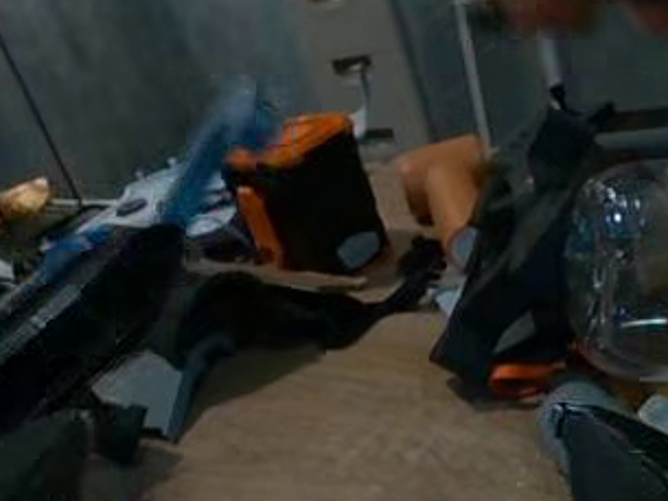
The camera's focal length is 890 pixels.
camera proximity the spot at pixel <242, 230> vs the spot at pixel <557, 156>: The spot at pixel <557, 156>
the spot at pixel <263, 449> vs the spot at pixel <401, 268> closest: The spot at pixel <263, 449>
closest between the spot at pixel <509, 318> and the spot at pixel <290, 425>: The spot at pixel <509, 318>
